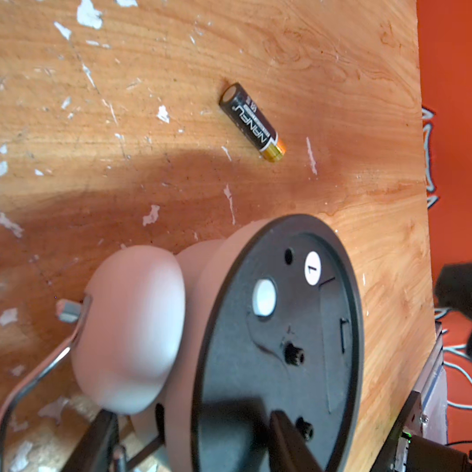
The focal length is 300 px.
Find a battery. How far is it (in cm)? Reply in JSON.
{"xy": [239, 106], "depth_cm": 15.7}
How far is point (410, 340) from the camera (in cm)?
40.9
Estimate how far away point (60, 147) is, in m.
0.107
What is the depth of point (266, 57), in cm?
19.3
